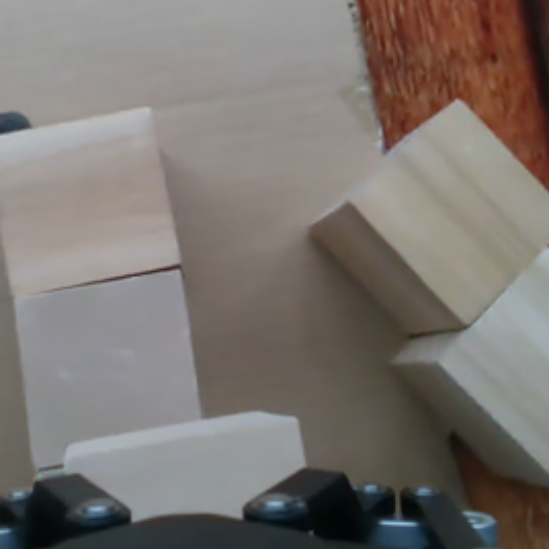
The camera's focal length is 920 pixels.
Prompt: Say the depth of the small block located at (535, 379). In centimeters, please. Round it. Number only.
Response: 32

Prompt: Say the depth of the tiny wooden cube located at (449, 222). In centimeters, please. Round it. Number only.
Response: 33

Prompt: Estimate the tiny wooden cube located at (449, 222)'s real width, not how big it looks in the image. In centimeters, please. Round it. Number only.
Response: 8

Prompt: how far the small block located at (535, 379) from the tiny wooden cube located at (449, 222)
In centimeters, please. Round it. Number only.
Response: 6

